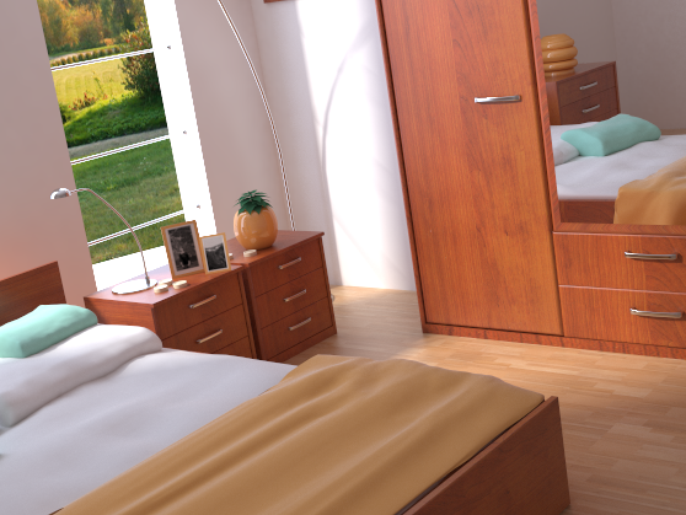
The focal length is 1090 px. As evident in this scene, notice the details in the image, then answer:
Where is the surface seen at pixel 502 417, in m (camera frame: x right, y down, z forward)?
(0.38, 0.38, 2.62)

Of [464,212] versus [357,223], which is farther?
[357,223]

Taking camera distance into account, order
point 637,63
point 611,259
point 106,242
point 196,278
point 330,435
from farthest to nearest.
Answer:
point 106,242 > point 196,278 > point 611,259 > point 637,63 > point 330,435

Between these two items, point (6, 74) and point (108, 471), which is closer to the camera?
point (108, 471)

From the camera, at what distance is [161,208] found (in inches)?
263

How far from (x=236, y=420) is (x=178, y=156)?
2317mm

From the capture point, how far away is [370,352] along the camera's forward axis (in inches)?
164

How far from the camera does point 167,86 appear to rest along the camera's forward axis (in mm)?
4783

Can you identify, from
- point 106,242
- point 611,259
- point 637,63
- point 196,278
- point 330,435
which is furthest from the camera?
point 106,242

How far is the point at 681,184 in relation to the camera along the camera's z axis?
3423 millimetres

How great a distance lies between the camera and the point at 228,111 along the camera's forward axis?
488 cm

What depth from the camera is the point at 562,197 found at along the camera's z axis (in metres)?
3.70

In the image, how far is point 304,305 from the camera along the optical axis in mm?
4278

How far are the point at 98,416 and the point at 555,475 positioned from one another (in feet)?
4.06

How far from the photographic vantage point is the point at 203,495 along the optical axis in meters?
2.39

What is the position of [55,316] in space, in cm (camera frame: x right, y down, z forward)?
(-93, 19, 356)

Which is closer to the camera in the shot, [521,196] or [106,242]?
[521,196]

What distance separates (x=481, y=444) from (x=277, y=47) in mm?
2857

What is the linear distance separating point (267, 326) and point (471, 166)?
97cm

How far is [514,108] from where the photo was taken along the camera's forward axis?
3.73m

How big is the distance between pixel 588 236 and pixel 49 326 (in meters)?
1.81

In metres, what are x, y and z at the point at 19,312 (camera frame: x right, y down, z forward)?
(-1.12, 0.19, 3.80)

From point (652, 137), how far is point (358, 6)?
162cm
